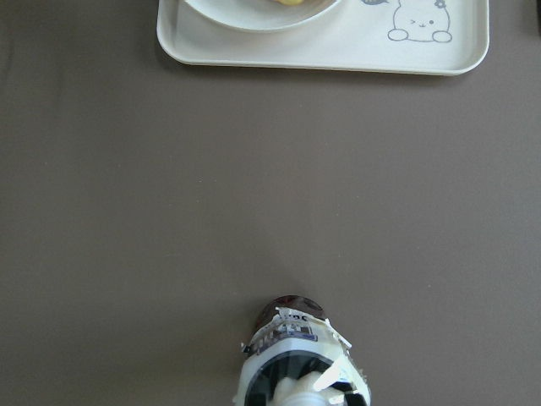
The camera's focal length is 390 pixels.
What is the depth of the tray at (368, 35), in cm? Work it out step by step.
True size ~ 30.9 cm
Opposite edges: (158, 37), (489, 37)
Apparent size = 489 - 158 = 331 px
Distance from the camera = focal length * true size / apparent size = 390 * 30.9 / 331 = 36.4 cm
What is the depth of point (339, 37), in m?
0.372
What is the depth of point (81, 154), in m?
0.367
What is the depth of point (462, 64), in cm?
36.4
